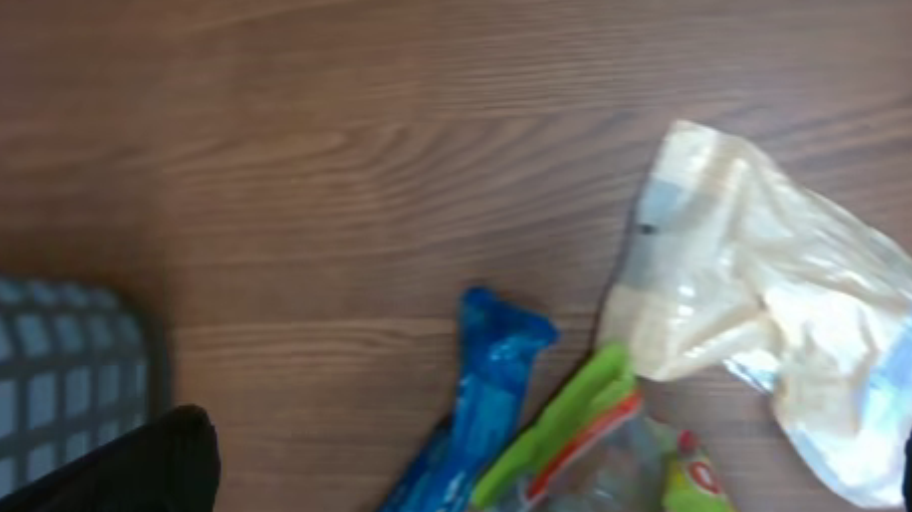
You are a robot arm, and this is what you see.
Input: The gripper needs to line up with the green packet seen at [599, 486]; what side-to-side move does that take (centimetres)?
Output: 2.5cm to the right
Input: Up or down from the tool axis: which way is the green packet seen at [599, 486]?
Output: down
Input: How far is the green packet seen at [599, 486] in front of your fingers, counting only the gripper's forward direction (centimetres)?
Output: approx. 16.9cm
